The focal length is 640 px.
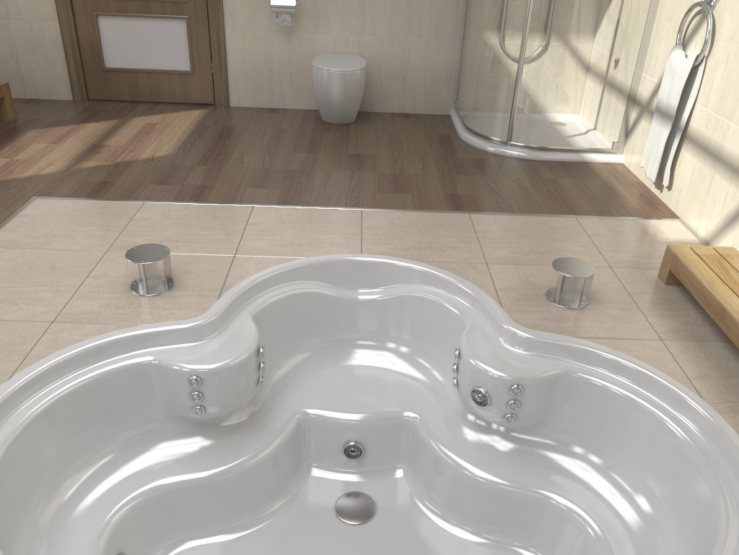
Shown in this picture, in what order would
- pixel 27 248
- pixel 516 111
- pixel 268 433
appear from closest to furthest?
pixel 268 433 < pixel 27 248 < pixel 516 111

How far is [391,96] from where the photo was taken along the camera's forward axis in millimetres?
4399

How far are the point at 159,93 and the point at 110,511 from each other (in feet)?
10.6

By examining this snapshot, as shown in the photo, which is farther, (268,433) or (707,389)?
(268,433)

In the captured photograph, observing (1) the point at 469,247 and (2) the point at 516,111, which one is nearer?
(1) the point at 469,247

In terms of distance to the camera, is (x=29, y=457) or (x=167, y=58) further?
(x=167, y=58)

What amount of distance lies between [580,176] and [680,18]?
0.88m

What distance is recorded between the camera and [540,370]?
2035 mm

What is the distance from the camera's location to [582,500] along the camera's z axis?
2.02m

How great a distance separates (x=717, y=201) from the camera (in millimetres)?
2722

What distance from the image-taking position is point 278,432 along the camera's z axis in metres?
2.23

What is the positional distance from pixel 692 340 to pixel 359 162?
1984 mm

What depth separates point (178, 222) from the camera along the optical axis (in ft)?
9.08

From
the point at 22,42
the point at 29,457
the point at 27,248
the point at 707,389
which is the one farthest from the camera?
the point at 22,42

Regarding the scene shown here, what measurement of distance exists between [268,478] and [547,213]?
175 cm

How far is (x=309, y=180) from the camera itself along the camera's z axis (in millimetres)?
3267

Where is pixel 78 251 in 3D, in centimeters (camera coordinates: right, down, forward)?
(-114, -10, 250)

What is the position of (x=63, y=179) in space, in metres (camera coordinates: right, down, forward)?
(-1.50, -0.48, 3.14)

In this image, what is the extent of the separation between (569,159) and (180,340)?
101 inches

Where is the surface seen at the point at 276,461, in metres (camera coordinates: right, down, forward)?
(-0.32, 0.63, 2.21)

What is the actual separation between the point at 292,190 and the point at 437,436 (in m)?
1.46

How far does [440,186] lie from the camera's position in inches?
128

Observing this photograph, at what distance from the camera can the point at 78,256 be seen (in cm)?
247
